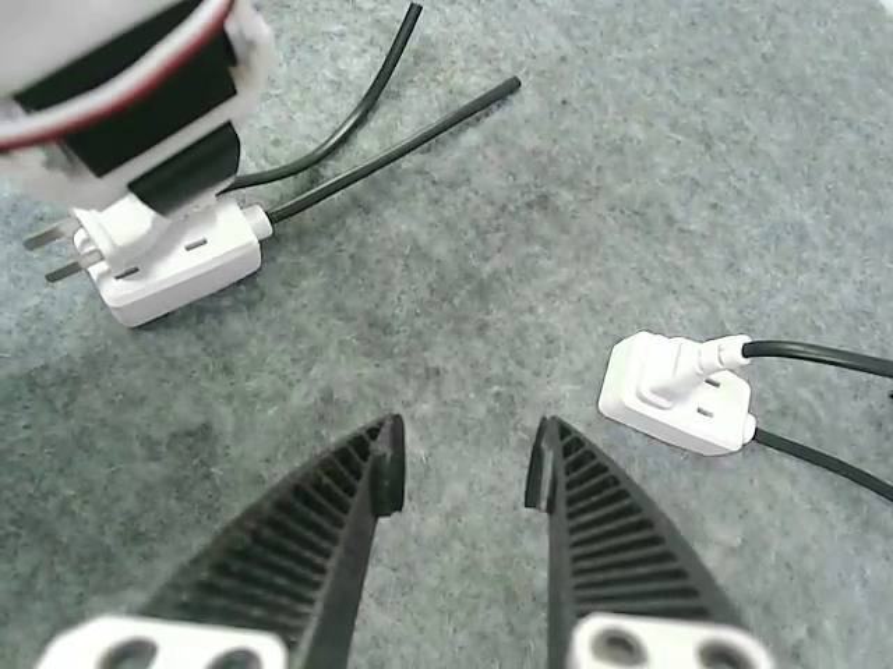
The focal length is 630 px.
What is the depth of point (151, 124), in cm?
10.7
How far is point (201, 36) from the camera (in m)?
0.092
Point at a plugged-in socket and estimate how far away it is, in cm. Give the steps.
Location: (708, 421)
Opposite edges: (607, 371), (748, 413)
Size in pixels = √((748 - 607)² + (413 - 371)²) = 147 px
Actual size ≈ 5.0 cm
Depth = focal length · actual size / size in pixels = 630 · 5.0 / 147 = 21.4 cm
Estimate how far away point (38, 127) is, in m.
0.087
